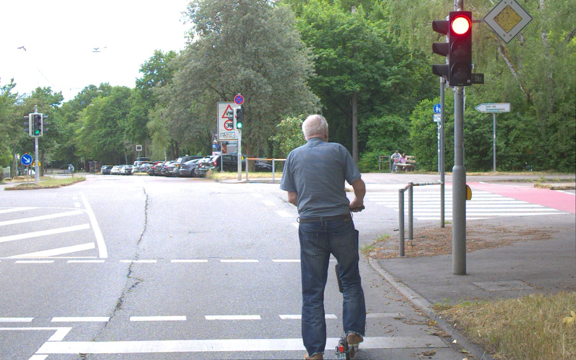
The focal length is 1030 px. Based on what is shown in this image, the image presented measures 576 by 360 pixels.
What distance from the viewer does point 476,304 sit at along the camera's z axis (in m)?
9.91

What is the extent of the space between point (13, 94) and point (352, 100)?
21.2 m

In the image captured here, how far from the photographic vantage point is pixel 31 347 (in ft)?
26.7

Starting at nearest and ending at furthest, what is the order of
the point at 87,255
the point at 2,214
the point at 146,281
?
the point at 146,281
the point at 87,255
the point at 2,214

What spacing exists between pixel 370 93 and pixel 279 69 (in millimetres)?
11321

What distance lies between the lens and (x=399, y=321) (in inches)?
375

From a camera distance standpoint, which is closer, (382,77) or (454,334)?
(454,334)

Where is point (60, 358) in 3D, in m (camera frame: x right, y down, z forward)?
(-1.72, 1.37, 7.82)

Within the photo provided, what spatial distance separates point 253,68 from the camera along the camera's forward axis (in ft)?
167

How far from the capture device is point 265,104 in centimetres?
5089

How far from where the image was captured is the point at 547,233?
1813cm

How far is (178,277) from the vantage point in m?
12.6

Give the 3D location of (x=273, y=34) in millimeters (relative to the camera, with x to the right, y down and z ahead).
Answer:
(-626, -7111, 51741)

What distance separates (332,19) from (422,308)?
5219cm

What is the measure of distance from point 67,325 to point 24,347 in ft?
3.45

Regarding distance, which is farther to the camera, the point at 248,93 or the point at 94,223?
the point at 248,93

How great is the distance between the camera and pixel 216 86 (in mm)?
52925

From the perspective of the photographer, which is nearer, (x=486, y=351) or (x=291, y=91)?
(x=486, y=351)

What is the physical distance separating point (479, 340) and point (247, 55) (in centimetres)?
4377

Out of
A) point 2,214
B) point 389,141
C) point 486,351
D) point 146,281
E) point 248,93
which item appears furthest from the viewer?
point 389,141

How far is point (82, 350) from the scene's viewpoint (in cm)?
808

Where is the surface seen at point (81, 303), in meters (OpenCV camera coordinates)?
(-2.09, 1.29, 10.51)

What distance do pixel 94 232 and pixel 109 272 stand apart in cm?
543
